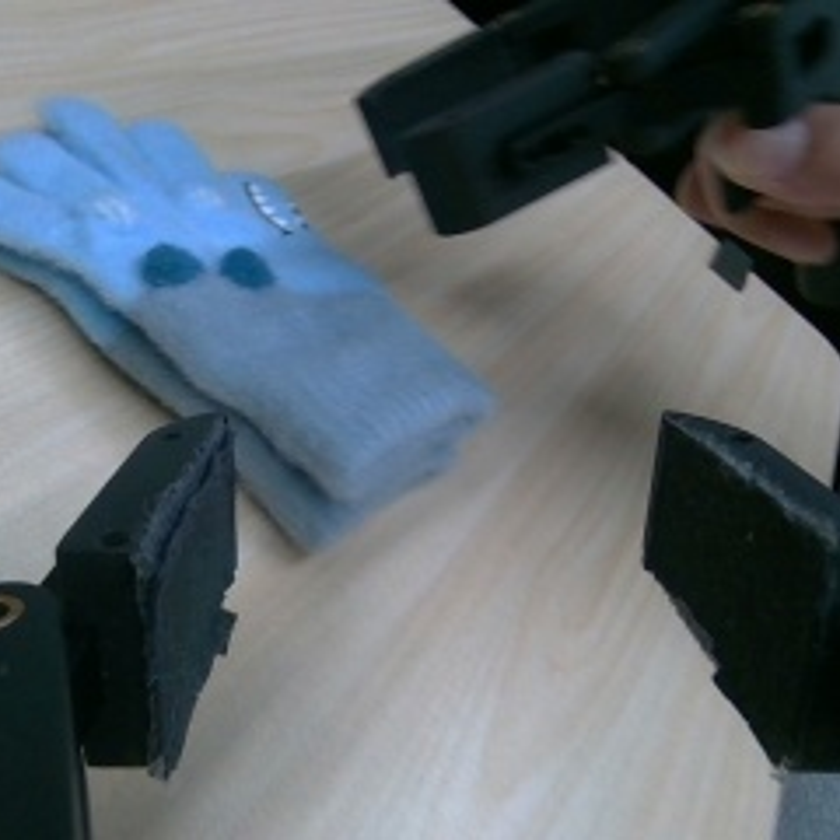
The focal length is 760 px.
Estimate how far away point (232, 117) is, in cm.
25.7
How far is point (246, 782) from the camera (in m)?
0.13
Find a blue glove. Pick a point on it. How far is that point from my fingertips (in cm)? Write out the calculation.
Where the fingertips would meet: pixel (447, 463), depth ≈ 11.2 cm
Blue glove: pixel (169, 246), depth ≈ 17.3 cm
Forward = object depth − fingertip depth = 17.3 − 11.2 = 6.1 cm
Right of the fingertips ≈ -5.7 cm
Down from the fingertips ≈ -4.6 cm
Straight-line distance = √(forward² + right² + down²) = √(6.1² + (-5.7)² + (-4.6)²) = 9.5 cm
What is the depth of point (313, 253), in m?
0.20
